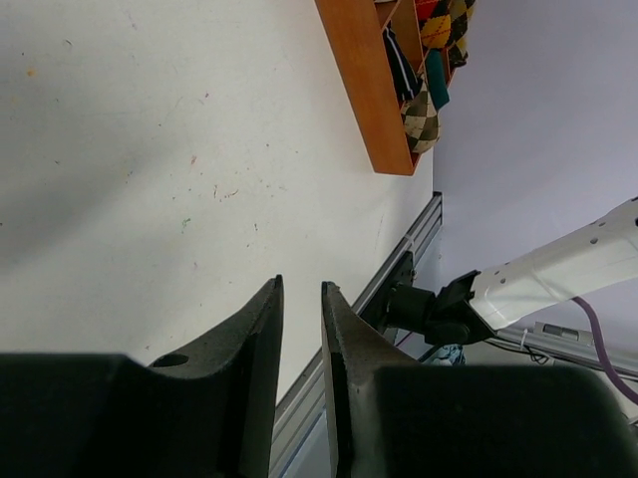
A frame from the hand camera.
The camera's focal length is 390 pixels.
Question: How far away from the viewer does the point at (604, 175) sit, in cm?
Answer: approximately 59.6 centimeters

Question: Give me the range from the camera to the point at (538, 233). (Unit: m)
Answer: approximately 0.696 meters

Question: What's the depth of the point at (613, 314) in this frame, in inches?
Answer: approximately 28.1 inches

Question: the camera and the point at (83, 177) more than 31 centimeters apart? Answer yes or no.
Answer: no

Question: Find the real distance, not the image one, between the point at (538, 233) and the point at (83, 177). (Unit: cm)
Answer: approximately 72.1 centimeters

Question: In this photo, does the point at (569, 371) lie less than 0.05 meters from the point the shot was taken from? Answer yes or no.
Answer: yes

